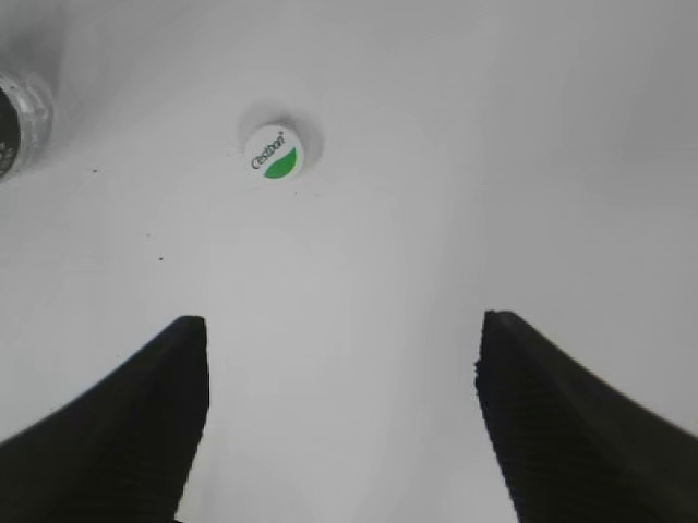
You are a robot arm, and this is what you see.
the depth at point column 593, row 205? ~284 mm
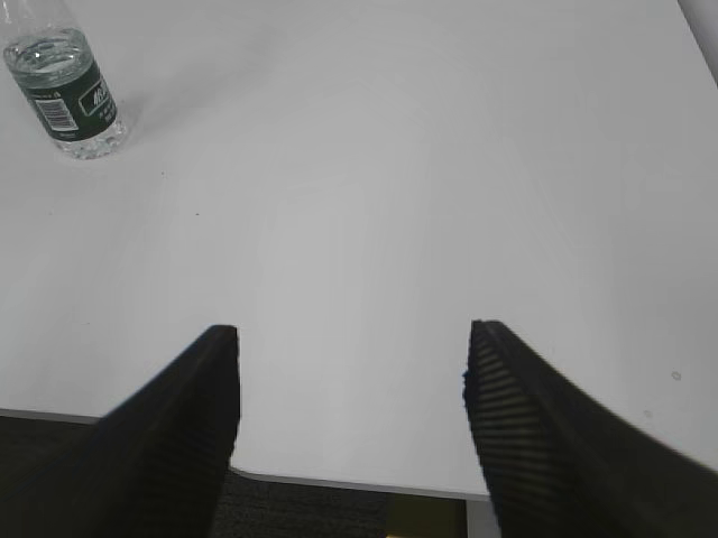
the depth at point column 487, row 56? ~560 mm
